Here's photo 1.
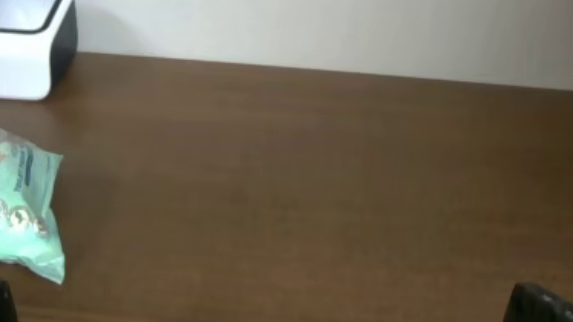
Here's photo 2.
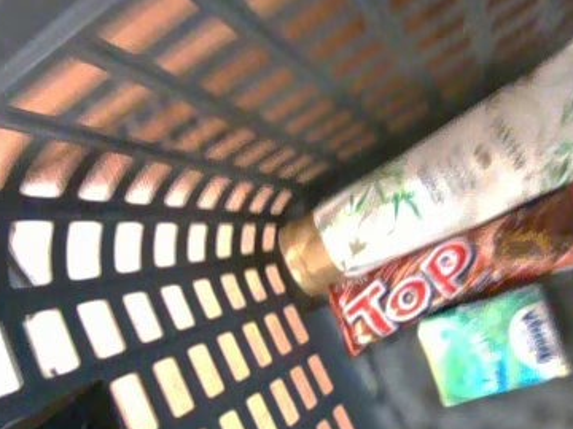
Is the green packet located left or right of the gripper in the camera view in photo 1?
left
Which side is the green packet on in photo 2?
right
